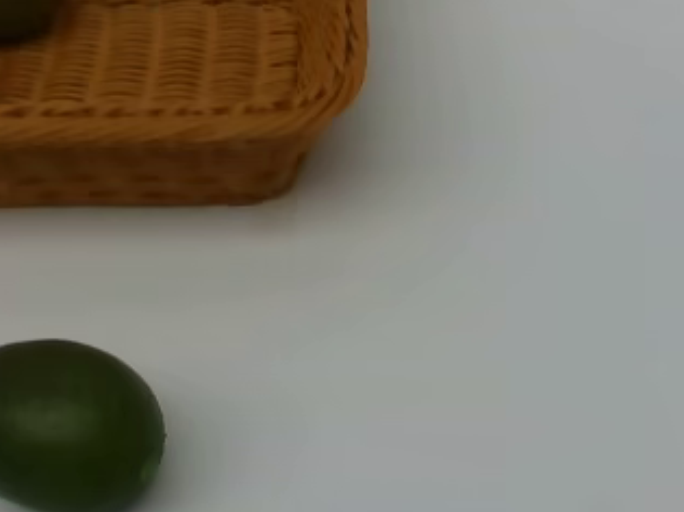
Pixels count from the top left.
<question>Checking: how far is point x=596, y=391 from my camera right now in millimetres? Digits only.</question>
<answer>492</answer>
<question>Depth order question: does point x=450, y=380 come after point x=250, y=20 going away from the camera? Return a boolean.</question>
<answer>False</answer>
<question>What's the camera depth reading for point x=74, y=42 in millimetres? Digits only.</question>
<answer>666</answer>
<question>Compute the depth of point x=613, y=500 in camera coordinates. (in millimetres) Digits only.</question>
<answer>456</answer>
